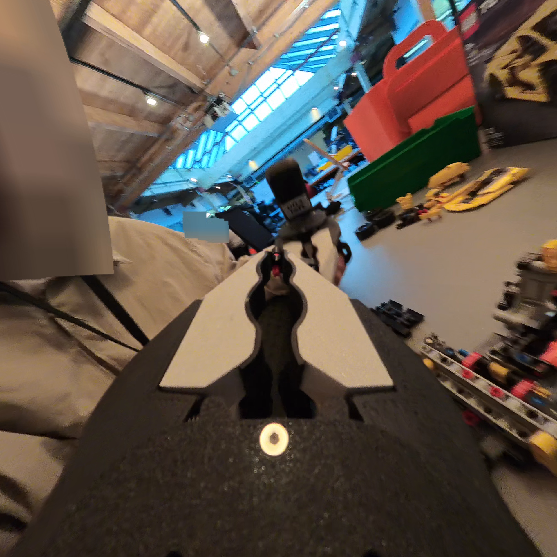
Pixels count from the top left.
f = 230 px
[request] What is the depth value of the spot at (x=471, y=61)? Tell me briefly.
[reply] Around 451 mm.
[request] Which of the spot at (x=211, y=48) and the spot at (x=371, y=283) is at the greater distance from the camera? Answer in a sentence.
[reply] The spot at (x=211, y=48) is more distant.
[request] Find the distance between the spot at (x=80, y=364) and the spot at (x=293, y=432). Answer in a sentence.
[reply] My estimate is 327 mm.
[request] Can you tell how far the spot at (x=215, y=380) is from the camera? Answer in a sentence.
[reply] I'd estimate 65 mm.
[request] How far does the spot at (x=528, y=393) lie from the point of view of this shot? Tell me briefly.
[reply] About 127 mm from the camera.
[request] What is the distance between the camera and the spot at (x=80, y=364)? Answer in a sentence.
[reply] That's 271 mm.
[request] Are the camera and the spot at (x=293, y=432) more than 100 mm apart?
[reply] No
